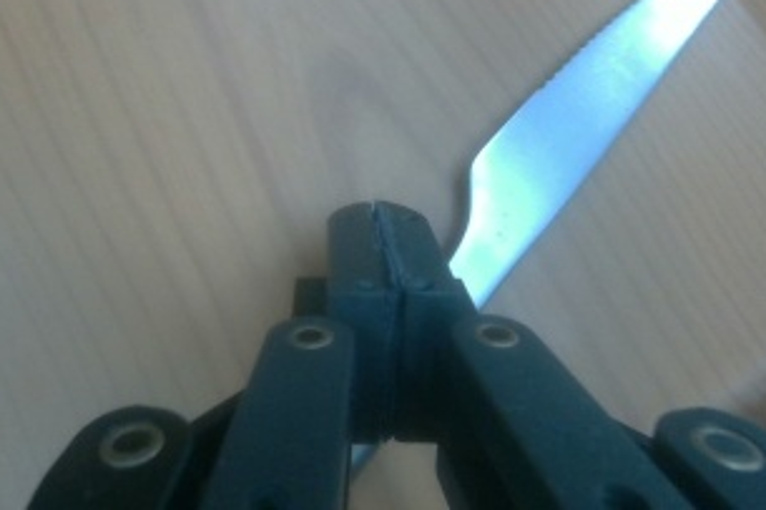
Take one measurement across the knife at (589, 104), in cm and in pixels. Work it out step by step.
Actual size ≈ 2.0 cm
Edges: (552, 75), (619, 129)
Size in pixels = √((619 - 552)² + (129 - 75)²) = 86 px
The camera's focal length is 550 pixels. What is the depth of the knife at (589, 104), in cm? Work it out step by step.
Depth = focal length × actual size / size in pixels = 550 × 2.0 / 86 = 12.8 cm
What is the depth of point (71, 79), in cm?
11.5
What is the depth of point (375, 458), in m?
0.11
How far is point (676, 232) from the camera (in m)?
0.13
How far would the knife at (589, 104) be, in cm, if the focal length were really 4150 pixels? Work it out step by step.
Depth = focal length × actual size / size in pixels = 4150 × 2.0 / 86 = 96.5 cm
